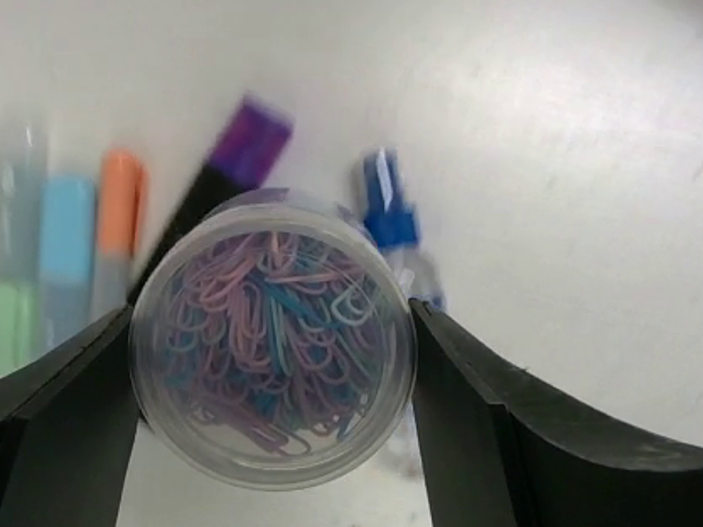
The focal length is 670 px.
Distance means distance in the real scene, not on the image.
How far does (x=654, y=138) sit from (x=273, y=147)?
0.525 feet

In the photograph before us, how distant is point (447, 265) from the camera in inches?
11.50

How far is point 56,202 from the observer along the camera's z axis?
0.281 m

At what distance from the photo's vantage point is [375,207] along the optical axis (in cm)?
27.8

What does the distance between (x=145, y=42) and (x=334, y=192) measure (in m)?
0.110

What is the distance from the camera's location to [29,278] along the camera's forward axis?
0.286m

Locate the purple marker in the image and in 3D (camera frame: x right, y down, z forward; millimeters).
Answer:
(238, 152), at (-48, -47, 277)

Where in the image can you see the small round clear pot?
[272, 337]

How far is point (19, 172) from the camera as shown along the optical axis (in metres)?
0.293

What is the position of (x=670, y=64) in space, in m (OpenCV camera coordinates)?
(0.133, -0.084, 0.285)

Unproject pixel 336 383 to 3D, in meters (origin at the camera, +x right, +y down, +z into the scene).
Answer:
(-0.004, 0.026, 0.149)

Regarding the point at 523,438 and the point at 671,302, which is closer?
the point at 523,438

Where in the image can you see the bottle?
(385,211)

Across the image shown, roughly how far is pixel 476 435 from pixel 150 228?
0.755 ft

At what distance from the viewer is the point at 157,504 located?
0.302m

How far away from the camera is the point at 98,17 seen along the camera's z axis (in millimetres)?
292

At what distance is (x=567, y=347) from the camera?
292 millimetres

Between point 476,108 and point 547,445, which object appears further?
point 476,108

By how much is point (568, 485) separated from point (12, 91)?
1.012 ft
